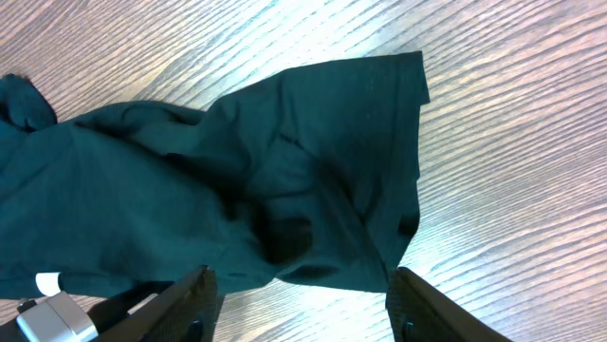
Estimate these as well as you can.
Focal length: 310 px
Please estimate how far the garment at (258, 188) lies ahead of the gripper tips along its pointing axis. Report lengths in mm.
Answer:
Close to 192mm.
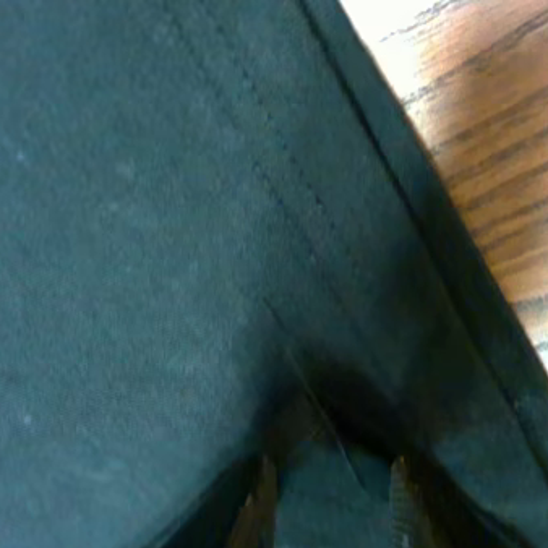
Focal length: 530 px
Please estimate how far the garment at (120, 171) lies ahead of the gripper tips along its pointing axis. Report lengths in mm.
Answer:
Close to 24mm.
